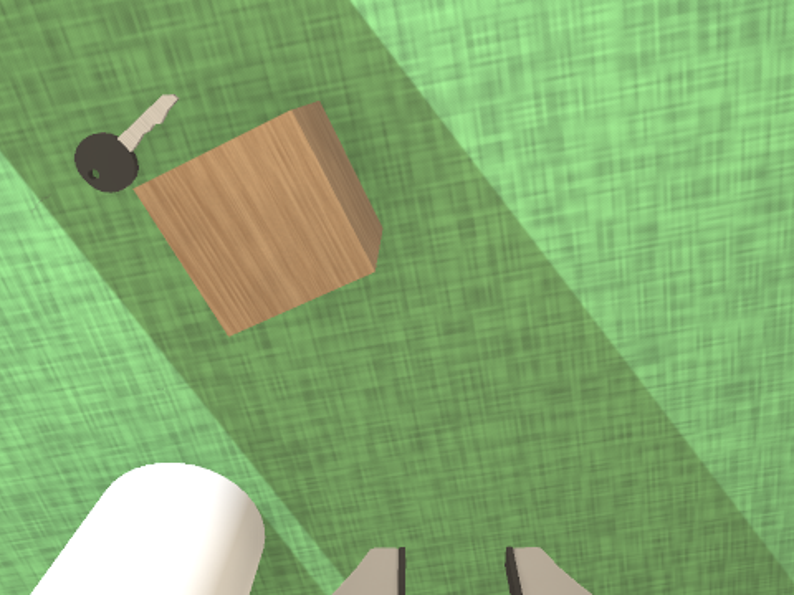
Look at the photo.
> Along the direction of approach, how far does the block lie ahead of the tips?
62 millimeters
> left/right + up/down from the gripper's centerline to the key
117 millimeters left, 82 millimeters up
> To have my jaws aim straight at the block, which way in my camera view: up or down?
up
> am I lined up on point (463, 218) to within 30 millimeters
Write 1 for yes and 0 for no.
0
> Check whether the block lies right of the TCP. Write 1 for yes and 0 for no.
0
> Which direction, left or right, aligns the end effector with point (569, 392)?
right
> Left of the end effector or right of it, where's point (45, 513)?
left
